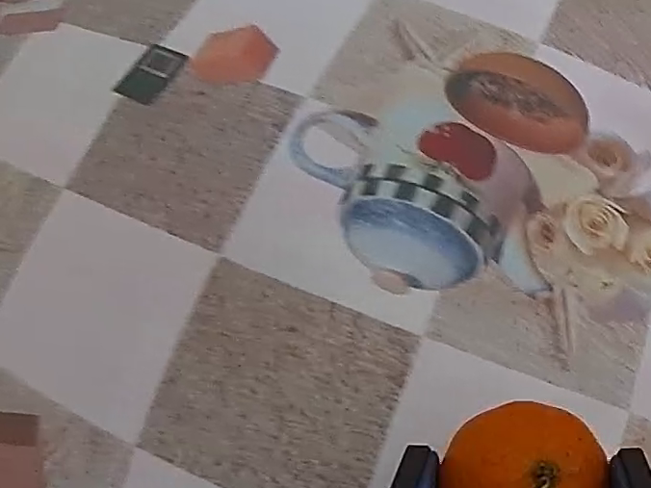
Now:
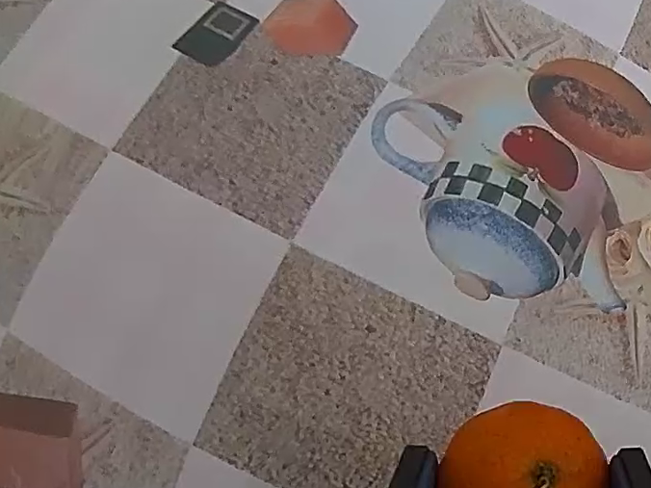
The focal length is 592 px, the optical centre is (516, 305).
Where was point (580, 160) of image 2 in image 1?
[499, 149]
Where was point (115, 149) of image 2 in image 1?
[67, 187]
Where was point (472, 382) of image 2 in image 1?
[392, 374]
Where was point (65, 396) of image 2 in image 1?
[30, 409]
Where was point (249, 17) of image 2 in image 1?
[180, 55]
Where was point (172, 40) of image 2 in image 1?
[113, 84]
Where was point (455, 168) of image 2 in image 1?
[370, 171]
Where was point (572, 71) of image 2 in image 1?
[490, 65]
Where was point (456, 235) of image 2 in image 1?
[373, 234]
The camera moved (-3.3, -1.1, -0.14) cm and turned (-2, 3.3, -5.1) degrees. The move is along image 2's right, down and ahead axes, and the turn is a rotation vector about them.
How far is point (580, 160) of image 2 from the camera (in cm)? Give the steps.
Match in image 1: (499, 149)
Lens distortion: small
With the camera's turn undone = (499, 149) rotated by (2, -3.3, 5.1) degrees = (480, 124)
Parallax in x = 480 - 580 = -100 px
Pixels from centre = 480 - 516 = -36 px
Depth = (focal length * move right - pixels from centre * move ahead) / parallax = (592 * (-3.3) - (-36) * (-0.14)) / (-100) = (-1953.6 - 5.04) / (-100) = -1958.64 / (-100) = 19.6 cm
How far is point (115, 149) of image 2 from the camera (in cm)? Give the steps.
Match in image 1: (67, 187)
Lens distortion: too large to triangulate
Depth ≈ 14.1 cm
